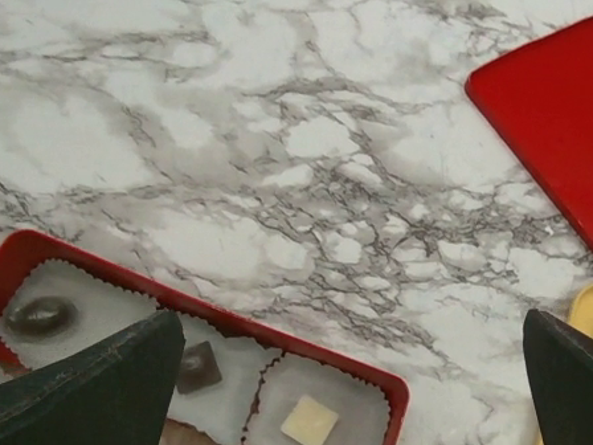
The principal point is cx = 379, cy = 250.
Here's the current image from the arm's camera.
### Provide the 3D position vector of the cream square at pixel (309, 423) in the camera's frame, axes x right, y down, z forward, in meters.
(-0.043, 0.106, 0.355)

